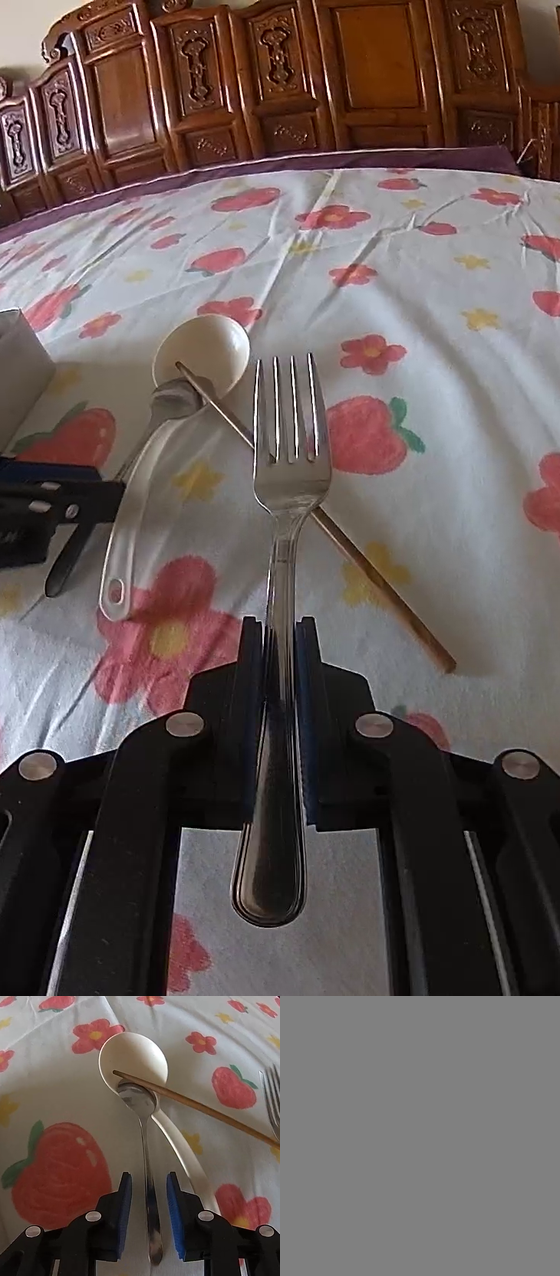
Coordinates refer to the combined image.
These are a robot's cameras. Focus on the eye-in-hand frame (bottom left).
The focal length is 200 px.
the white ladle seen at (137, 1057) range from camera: 15 centimeters
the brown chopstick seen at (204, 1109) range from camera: 16 centimeters
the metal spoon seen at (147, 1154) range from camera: 14 centimeters
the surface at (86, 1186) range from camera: 13 centimeters
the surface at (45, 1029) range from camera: 18 centimeters
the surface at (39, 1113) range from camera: 14 centimeters
